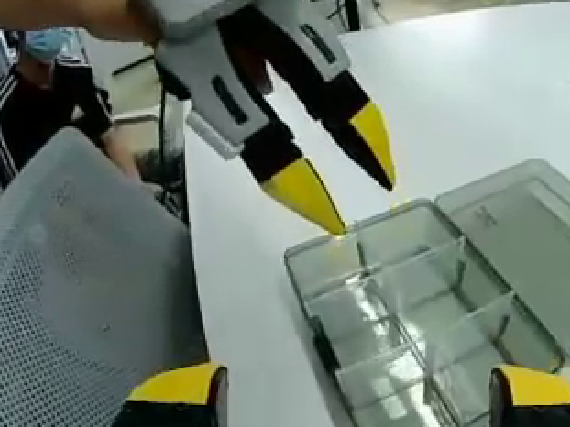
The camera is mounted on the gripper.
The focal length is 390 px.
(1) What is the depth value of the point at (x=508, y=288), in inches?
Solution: 8.0 in
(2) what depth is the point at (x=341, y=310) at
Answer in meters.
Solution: 0.244 m
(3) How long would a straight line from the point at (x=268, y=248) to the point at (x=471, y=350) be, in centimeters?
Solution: 19.5 cm
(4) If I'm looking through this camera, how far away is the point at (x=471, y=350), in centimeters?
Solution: 22.2 cm
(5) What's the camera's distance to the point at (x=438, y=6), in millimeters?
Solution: 3520 mm
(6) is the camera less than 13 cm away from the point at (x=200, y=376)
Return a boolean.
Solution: true
